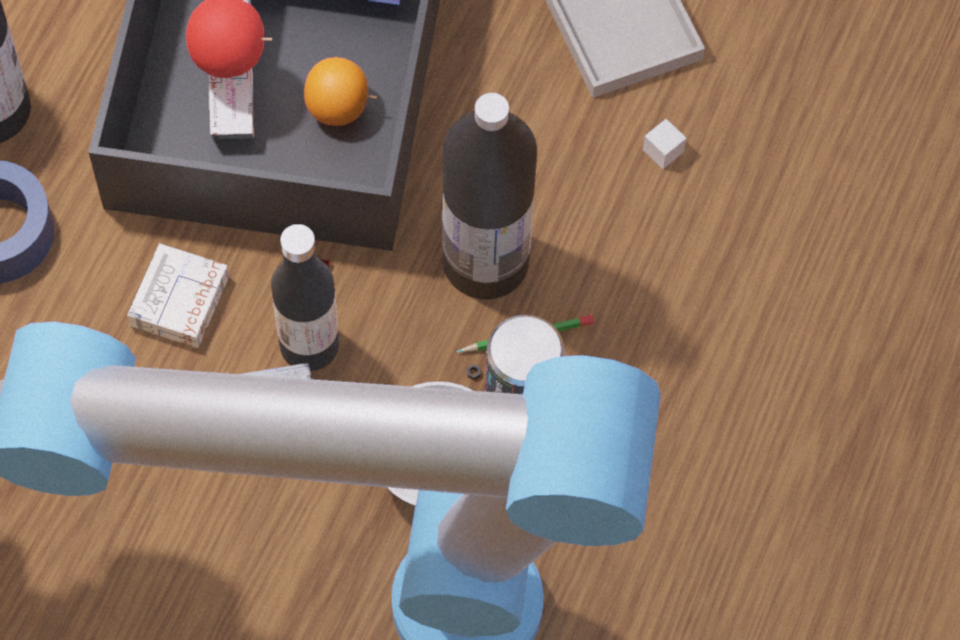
Question: How much distance separates the camera from the bottle near (304, 302)? Report lengths in feet. Leave out the unit.
Answer: 7.7

Question: distance camera the box near (178, 295)
Report lengths in feet. Leave out the unit.
Answer: 8.1

Question: Can you measure the box near (178, 295) to the bottle near (304, 302)? Report lengths in feet. Leave out the unit.
Answer: 0.6

Question: Ranking the spot at pixel (1, 395) and the cube near (664, 144) by distance from the camera, which comes out farther?
Answer: cube near (664, 144)

Question: What is the depth value of the spot at pixel (844, 482)? Report lengths in feet. Leave out the unit.
Answer: 8.0

Question: I want to know how far the spot at pixel (106, 245) is from the camera. Report lengths in feet. Leave out the unit.
Answer: 8.3

Question: Tell me how far into the scene the spot at pixel (116, 203) sits, measured from the camera. Report lengths in feet. Leave out the unit.
Answer: 8.3

Question: What depth does the camera see the spot at pixel (93, 222) at? Report lengths in feet. Leave out the unit.
Answer: 8.3

